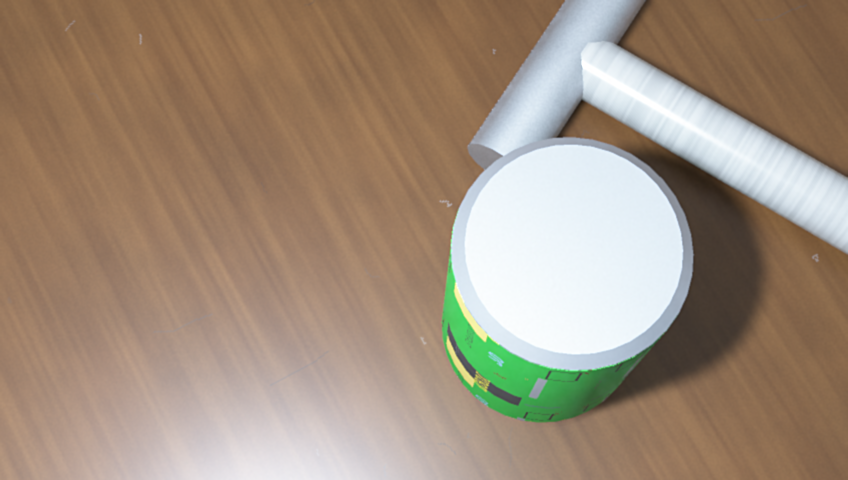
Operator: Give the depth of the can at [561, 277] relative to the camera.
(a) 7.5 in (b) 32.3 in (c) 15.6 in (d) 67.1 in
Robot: c
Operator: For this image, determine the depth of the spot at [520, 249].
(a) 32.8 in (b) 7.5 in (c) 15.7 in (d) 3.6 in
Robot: c
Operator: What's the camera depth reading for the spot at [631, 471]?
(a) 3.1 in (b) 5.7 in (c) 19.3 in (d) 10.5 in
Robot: c
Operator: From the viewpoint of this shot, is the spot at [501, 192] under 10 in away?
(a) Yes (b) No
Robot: b
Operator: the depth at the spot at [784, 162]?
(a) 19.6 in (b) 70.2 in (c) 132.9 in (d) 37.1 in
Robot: a
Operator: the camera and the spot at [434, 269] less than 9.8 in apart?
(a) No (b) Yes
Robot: a
